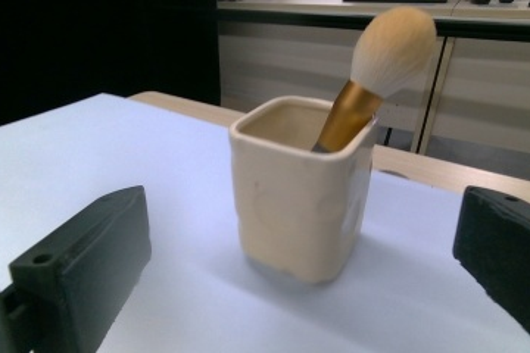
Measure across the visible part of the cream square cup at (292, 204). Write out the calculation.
Real span ≈ 12.7 cm
Opposite edges: (284, 271), (307, 99)
Span in pixels = sqrt((307 - 284)^2 + (271 - 99)^2) = 174 px
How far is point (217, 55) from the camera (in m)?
1.338
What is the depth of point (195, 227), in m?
0.284
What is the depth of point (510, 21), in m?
0.800
